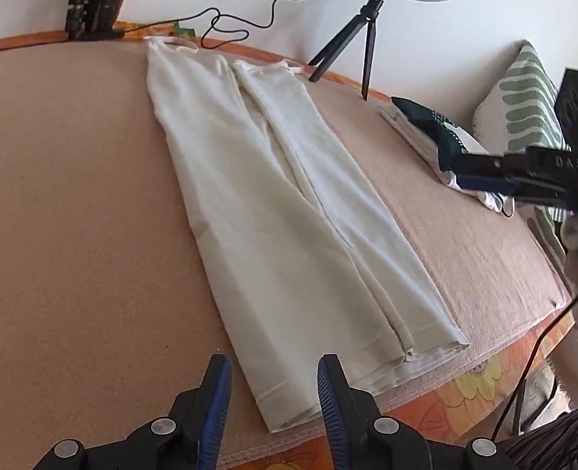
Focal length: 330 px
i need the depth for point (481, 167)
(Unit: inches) 8.9 inches.
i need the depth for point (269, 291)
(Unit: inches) 7.1 inches.
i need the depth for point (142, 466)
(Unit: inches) 2.1 inches.
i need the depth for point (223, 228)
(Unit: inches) 8.0 inches.
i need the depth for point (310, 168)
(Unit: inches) 11.8 inches.
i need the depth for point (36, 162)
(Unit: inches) 7.2 inches.
